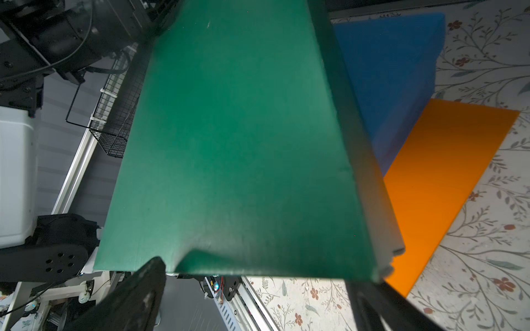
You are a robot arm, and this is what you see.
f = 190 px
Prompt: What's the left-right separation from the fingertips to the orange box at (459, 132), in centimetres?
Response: right by 23.6

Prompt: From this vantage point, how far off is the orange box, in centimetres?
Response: 21.8

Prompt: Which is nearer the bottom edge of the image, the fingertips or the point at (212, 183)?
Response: the fingertips

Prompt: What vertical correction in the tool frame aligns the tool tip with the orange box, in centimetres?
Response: up by 2.0

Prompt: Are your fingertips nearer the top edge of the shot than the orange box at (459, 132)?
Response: no

